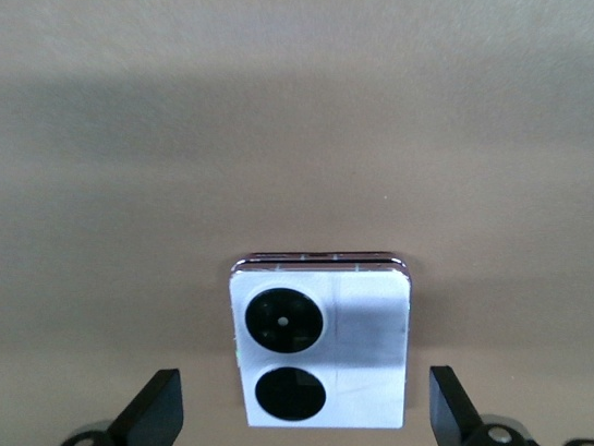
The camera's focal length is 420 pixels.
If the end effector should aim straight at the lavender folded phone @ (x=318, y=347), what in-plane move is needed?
Right by 0.5 centimetres; up by 0.5 centimetres.

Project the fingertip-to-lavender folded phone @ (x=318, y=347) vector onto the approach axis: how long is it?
Approximately 1.3 centimetres.

